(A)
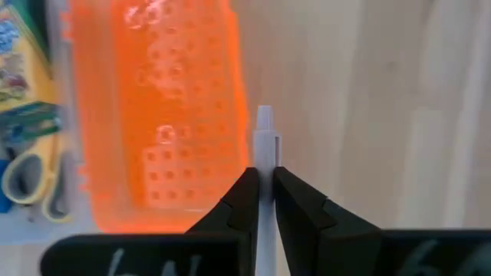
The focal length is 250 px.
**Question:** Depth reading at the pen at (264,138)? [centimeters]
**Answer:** about 10.6 centimetres

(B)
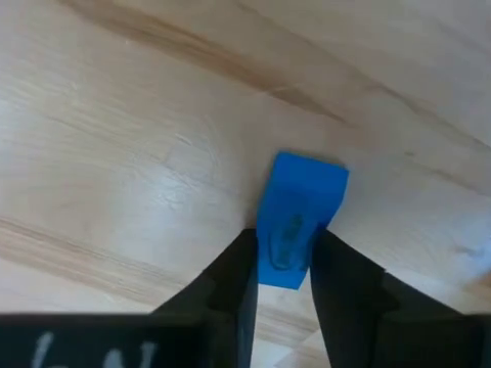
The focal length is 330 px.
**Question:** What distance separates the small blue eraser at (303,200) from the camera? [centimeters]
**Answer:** about 9.1 centimetres

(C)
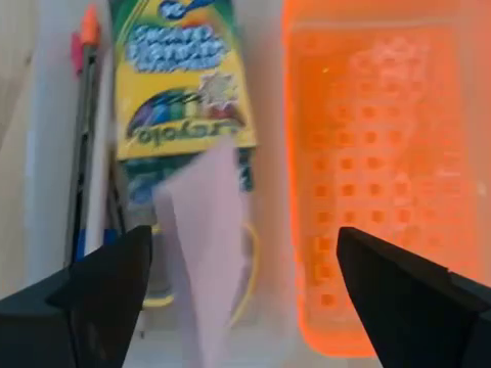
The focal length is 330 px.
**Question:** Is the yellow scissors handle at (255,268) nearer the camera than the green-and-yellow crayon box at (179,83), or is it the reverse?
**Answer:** the green-and-yellow crayon box

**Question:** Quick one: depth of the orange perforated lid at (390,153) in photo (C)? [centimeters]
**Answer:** about 23.6 centimetres

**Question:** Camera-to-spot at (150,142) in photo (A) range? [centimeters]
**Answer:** about 22.2 centimetres

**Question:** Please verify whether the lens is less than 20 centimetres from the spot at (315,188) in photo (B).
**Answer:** yep

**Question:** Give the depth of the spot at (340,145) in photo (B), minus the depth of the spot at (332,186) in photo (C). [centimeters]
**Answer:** -14.4 centimetres

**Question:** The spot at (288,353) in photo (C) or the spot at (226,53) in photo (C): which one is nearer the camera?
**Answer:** the spot at (226,53) in photo (C)

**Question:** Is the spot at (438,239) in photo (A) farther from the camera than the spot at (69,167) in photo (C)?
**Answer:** nope

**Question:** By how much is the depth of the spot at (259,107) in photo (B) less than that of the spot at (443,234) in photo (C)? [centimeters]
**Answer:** 16.3 centimetres

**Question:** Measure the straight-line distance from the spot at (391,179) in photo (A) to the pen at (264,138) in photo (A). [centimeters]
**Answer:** about 14.1 centimetres

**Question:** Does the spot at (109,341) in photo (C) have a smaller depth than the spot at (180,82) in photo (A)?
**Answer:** yep

